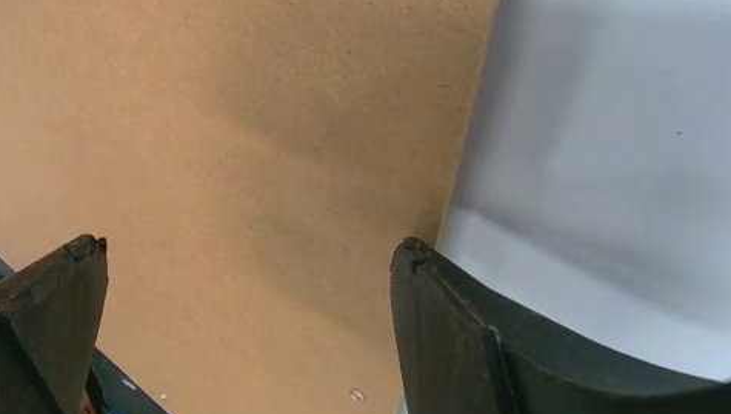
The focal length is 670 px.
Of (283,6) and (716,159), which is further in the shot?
(283,6)

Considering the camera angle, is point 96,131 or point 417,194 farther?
point 96,131

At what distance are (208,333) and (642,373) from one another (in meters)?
0.210

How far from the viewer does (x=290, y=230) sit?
0.653 feet

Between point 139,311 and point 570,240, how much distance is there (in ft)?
0.663

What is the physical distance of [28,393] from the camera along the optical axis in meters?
0.098

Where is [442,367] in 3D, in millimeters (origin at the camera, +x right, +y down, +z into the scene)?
(12, 25, 109)

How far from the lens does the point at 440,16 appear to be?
13.5 cm

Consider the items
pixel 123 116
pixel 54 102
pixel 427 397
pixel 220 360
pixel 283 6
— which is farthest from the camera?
pixel 220 360

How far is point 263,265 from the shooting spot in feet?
0.713

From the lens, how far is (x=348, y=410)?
228 mm

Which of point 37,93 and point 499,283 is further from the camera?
point 37,93

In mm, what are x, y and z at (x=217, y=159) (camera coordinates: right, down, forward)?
(-46, -15, 203)

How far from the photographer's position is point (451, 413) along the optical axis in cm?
10.5

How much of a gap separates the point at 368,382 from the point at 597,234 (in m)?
0.090

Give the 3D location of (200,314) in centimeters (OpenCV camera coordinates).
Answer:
(-6.5, 4.2, 25.9)

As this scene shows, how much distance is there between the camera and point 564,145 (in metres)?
0.148

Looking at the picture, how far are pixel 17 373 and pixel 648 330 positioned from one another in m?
0.132

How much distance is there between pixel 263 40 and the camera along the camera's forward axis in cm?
16.8

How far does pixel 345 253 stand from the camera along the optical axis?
0.190m

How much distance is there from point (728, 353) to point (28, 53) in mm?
242

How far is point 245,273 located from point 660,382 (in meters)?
0.169

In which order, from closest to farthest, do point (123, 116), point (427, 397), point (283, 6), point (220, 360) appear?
point (427, 397) < point (283, 6) < point (123, 116) < point (220, 360)
